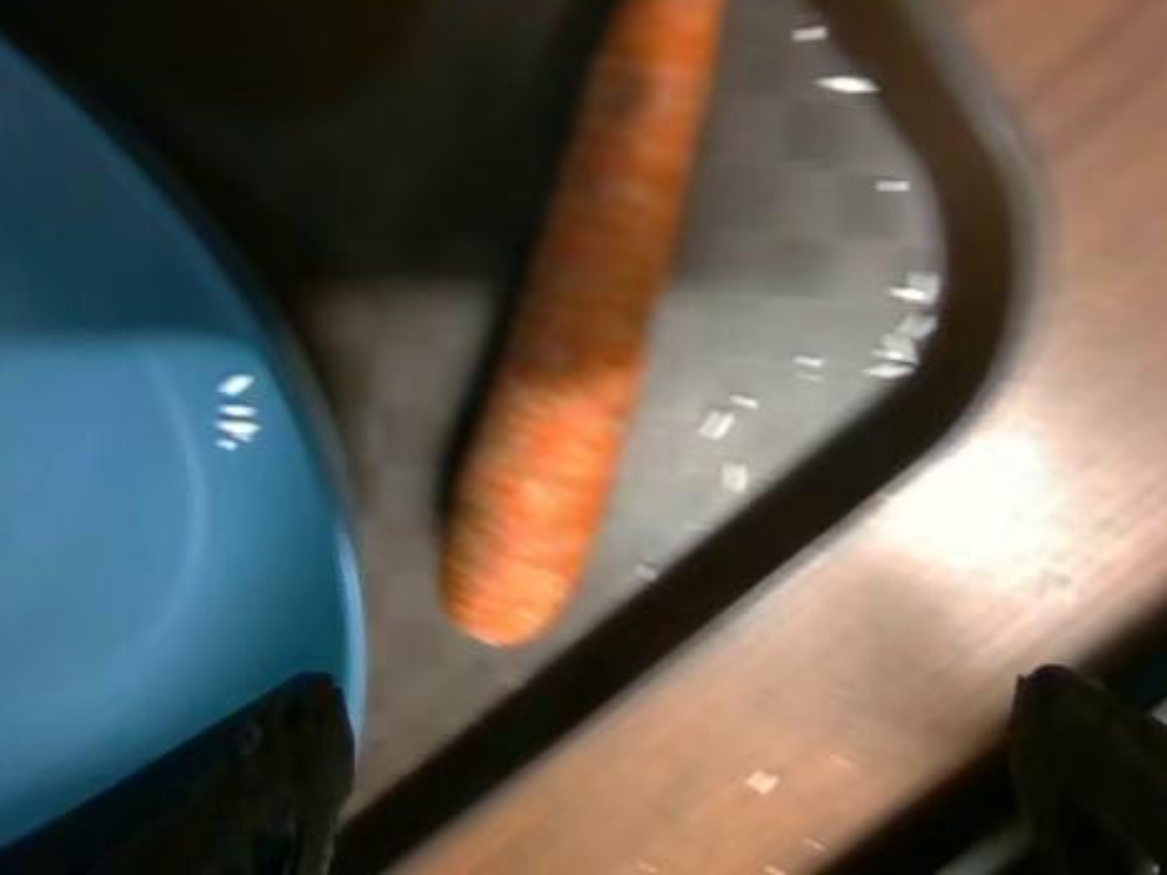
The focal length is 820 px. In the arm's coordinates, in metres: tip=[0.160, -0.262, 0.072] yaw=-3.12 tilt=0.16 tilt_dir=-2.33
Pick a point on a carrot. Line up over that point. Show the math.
Carrot: at (569, 370)
Where the gripper would land: (627, 462)
Error right in the picture: about -0.010 m
Error up in the picture: about 0.024 m
Picture right, in the arm's axes = (cos(yaw), sin(yaw)) = (cos(-3.12), sin(-3.12)) = (-1.000, -0.022)
Picture up, in the arm's axes = (-sin(yaw), cos(yaw)) = (0.022, -1.000)
Move = error right * picture right + error up * picture up = -0.010 * (-1.000, -0.022) + 0.024 * (0.022, -1.000) = (0.011, -0.024) m
New position = tip + move = (0.160, -0.262) + (0.011, -0.024) = (0.171, -0.286) m
Length of the move = sqrt(0.011^2 + (-0.024)^2) = 0.026 m
Lined up before moving (within 0.02 m)? 0.026 >= 0.02, so no
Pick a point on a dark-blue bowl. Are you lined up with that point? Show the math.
Dark-blue bowl: at (69, 473)
Where the gripper would land: (627, 462)
Error right in the picture: about -0.107 m
Error up in the picture: about 0.002 m
Picture right, in the arm's axes = (cos(yaw), sin(yaw)) = (cos(-3.12), sin(-3.12)) = (-1.000, -0.022)
Picture up, in the arm's axes = (-sin(yaw), cos(yaw)) = (0.022, -1.000)
Move = error right * picture right + error up * picture up = -0.107 * (-1.000, -0.022) + 0.002 * (0.022, -1.000) = (0.107, 0.000) m
New position = tip + move = (0.160, -0.262) + (0.107, 0.000) = (0.267, -0.262) m
Length of the move = sqrt(0.107^2 + 0.000^2) = 0.107 m
Lined up (within 0.02 m)? 0.107 >= 0.02, so no
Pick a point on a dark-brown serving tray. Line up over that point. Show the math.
Dark-brown serving tray: at (969, 297)
Where the gripper would land: (627, 462)
Error right in the picture: about 0.066 m
Error up in the picture: about 0.034 m
Picture right, in the arm's axes = (cos(yaw), sin(yaw)) = (cos(-3.12), sin(-3.12)) = (-1.000, -0.022)
Picture up, in the arm's axes = (-sin(yaw), cos(yaw)) = (0.022, -1.000)
Move = error right * picture right + error up * picture up = 0.066 * (-1.000, -0.022) + 0.034 * (0.022, -1.000) = (-0.065, -0.035) m
New position = tip + move = (0.160, -0.262) + (-0.065, -0.035) = (0.095, -0.297) m
Length of the move = sqrt((-0.065)^2 + (-0.035)^2) = 0.074 m
Lined up before moving (within 0.02 m)? 0.074 >= 0.02, so no
